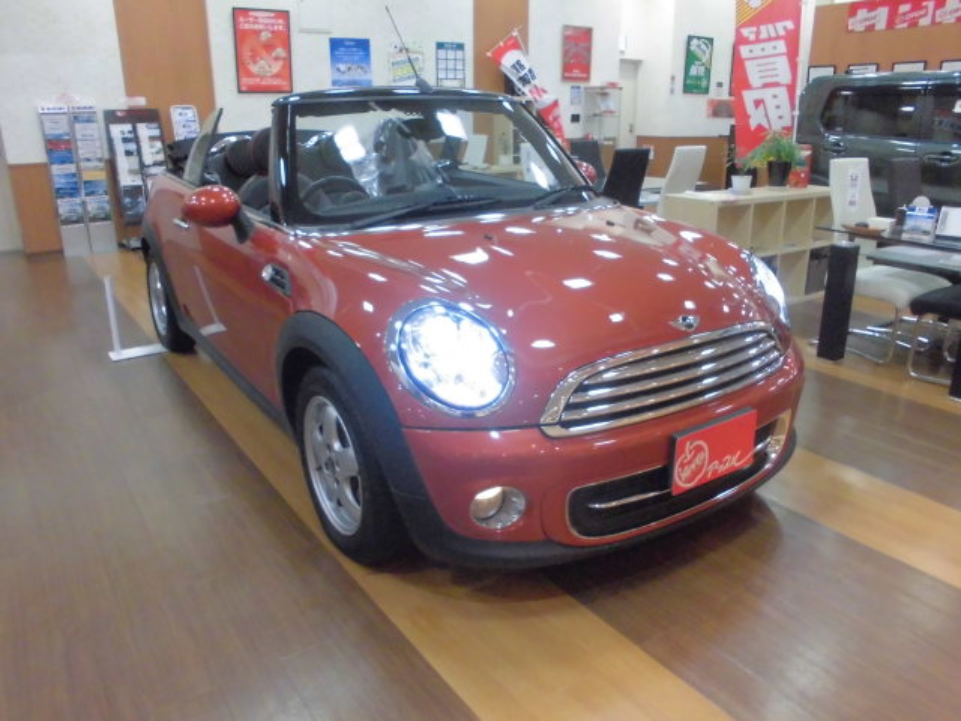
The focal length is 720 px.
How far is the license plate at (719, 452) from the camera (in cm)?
199.1
